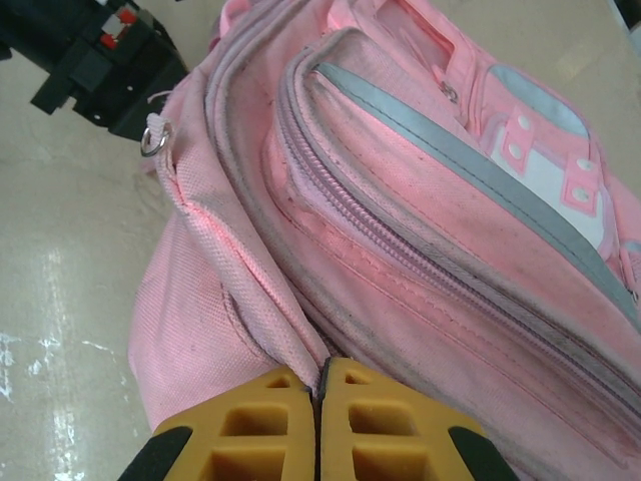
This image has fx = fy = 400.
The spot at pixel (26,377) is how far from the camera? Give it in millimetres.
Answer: 275 millimeters
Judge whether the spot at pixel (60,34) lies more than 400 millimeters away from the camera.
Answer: no
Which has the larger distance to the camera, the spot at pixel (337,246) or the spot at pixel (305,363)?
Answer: the spot at pixel (337,246)
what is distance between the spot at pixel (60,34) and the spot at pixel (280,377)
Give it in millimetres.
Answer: 213 millimeters
